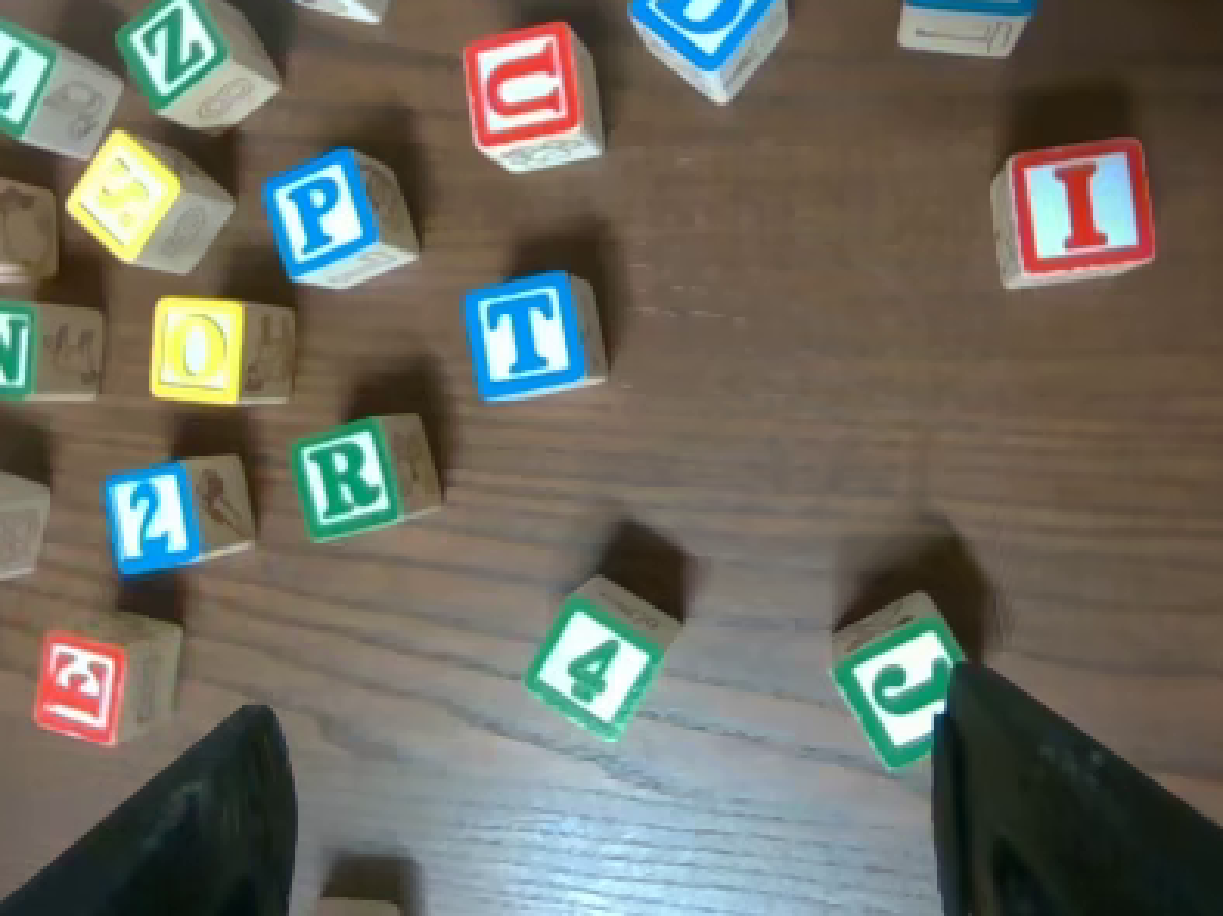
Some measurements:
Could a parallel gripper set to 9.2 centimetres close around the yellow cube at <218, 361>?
yes
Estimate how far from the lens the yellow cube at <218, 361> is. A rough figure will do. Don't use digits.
twenty-nine centimetres
